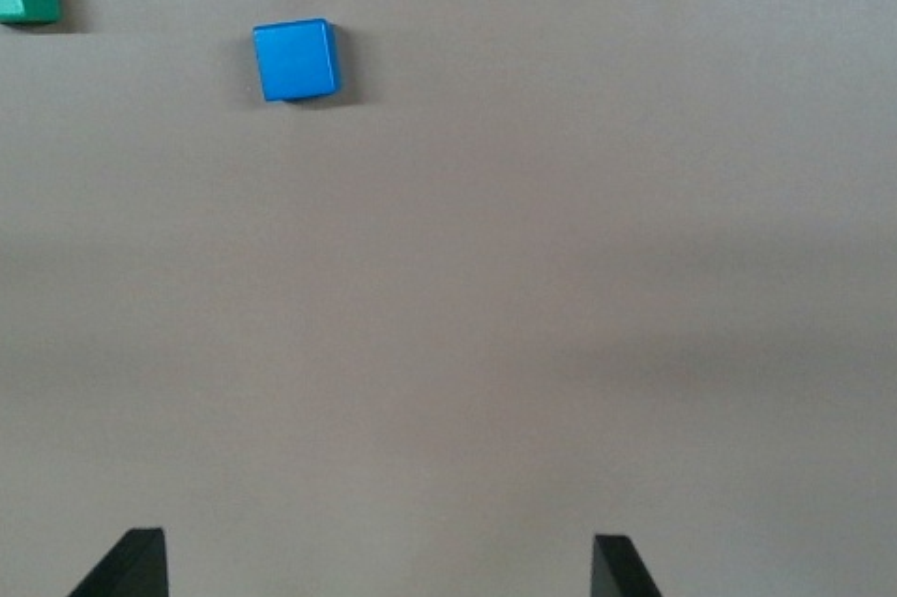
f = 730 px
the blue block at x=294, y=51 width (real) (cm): 5
